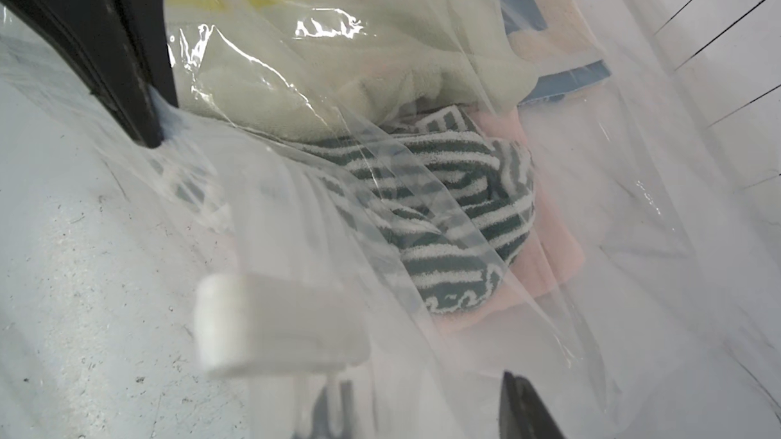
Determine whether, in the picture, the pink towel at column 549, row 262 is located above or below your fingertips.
above

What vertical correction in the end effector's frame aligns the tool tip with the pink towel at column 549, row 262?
down by 0.173 m

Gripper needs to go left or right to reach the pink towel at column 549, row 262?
right

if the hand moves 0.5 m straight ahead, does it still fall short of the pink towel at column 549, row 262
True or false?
false

